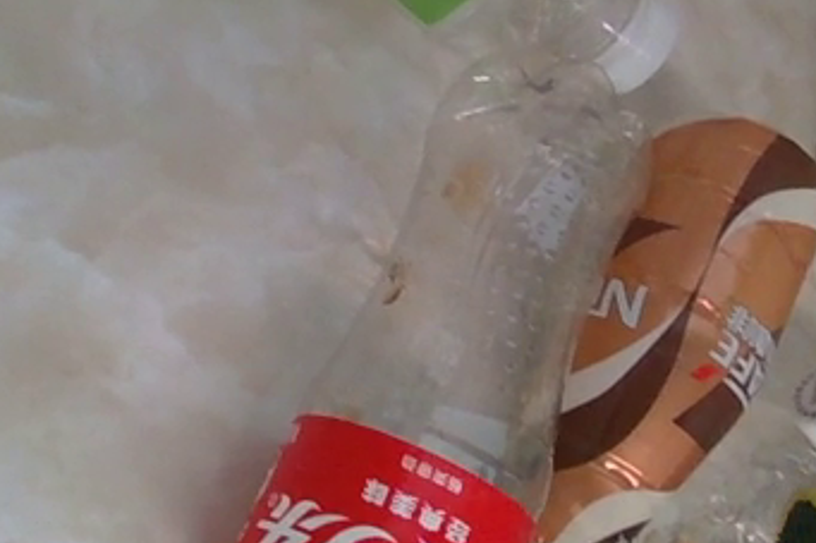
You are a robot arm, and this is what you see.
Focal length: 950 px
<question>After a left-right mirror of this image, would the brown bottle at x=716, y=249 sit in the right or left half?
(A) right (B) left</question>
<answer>B</answer>
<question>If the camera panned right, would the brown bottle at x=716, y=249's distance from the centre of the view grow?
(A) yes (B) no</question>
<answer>B</answer>
